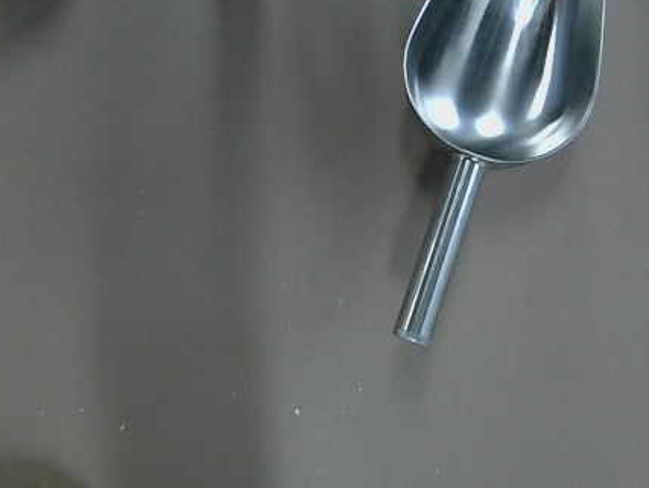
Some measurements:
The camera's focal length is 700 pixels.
Q: So is the point at (x=502, y=171) further from the camera than 90 cm, would you say?
a: Yes b: No
A: b
Q: Any idea how far the point at (x=233, y=437) is from the point at (x=380, y=461)?
a: 4 cm b: 8 cm c: 15 cm
A: b
Q: Please tell me the depth of the point at (x=233, y=437) as seen from the camera.
a: 14 cm b: 39 cm c: 23 cm
A: b
Q: I want to know how far the point at (x=339, y=468) is from the camera.
a: 39 cm b: 19 cm
A: a
Q: From the viewpoint of this shot, is the point at (x=499, y=251) under 20 cm away?
a: No b: Yes
A: a
Q: What's the depth to the point at (x=380, y=461)?
a: 68 cm b: 39 cm c: 23 cm
A: b
Q: Not the pixel distance, the real one: how far is the point at (x=116, y=461) from the point at (x=502, y=171)?
a: 13 cm b: 27 cm c: 6 cm d: 56 cm
A: b
